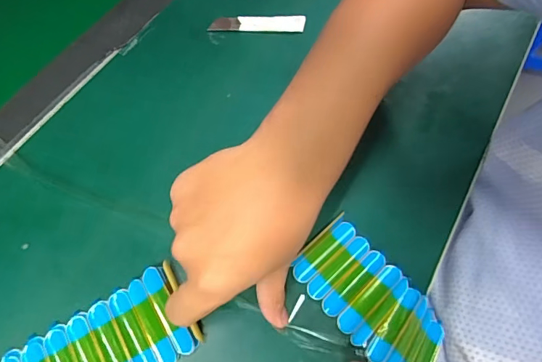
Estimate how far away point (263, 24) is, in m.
0.433
